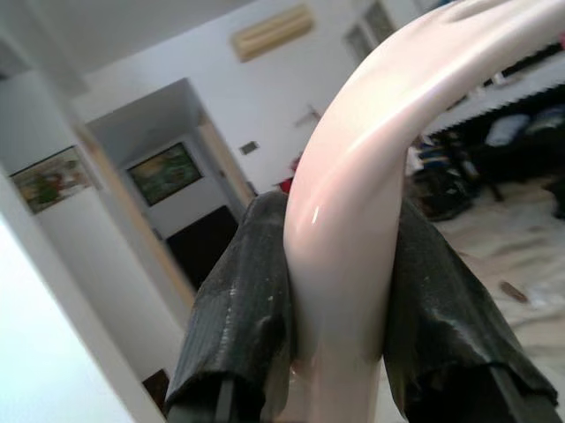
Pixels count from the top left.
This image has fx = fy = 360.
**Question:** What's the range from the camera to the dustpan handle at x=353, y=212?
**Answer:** About 2.2 inches.

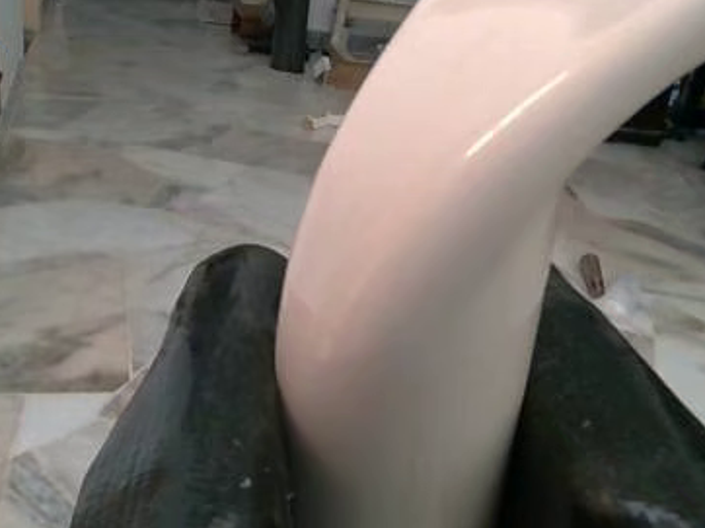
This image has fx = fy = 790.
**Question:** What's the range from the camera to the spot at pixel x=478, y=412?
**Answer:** About 2.4 inches.

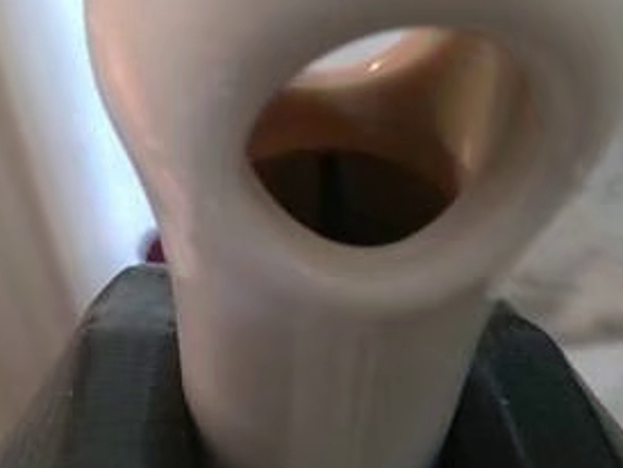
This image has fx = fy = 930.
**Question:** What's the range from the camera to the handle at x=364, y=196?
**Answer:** About 2.6 inches.

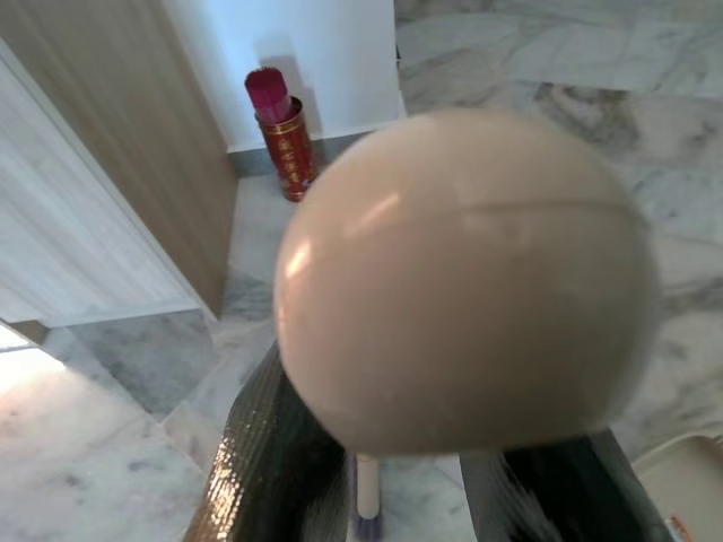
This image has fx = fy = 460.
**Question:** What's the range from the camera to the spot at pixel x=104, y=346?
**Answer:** About 35.0 inches.

